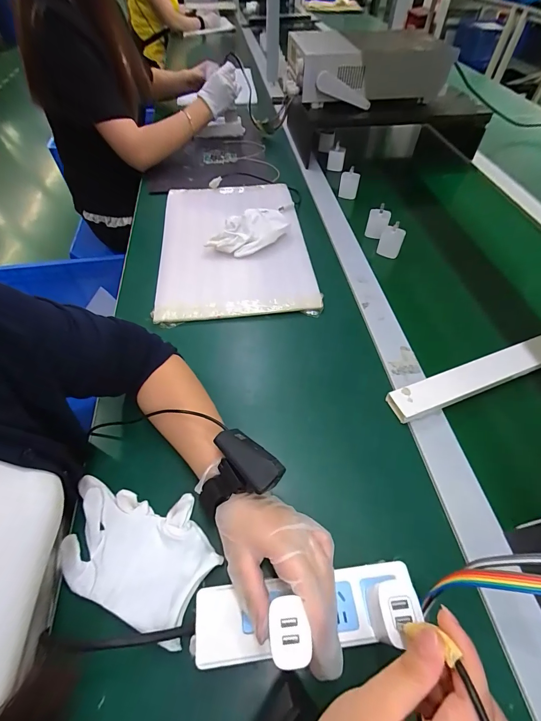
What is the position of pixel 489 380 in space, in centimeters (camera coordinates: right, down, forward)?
(28.9, 2.7, 42.8)

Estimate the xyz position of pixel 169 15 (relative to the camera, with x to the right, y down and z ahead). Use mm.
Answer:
(-507, -1723, 1619)

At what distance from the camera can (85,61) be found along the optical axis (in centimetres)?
64.7

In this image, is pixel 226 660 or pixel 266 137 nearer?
pixel 226 660

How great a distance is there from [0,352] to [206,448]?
7.69 inches

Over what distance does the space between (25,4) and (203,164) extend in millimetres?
401

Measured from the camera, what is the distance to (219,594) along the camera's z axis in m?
0.287

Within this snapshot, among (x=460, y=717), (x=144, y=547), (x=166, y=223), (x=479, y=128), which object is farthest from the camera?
(x=479, y=128)

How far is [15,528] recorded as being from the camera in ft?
0.800

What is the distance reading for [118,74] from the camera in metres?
0.701

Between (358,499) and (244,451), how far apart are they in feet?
0.763

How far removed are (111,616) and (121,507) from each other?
0.306ft

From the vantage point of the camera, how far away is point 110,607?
0.299 metres

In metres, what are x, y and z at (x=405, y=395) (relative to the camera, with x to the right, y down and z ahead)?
(0.175, 0.045, 0.419)

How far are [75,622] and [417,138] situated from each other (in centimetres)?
136.6

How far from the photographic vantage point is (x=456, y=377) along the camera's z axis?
431 millimetres

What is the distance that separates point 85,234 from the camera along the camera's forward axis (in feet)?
4.362

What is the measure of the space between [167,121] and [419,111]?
591 millimetres

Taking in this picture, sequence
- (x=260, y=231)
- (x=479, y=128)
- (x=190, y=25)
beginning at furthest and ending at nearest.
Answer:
(x=190, y=25) → (x=479, y=128) → (x=260, y=231)

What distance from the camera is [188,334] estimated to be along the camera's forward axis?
0.520 m

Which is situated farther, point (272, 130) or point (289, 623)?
point (272, 130)

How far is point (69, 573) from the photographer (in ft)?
1.036

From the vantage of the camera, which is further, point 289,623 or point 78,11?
point 78,11
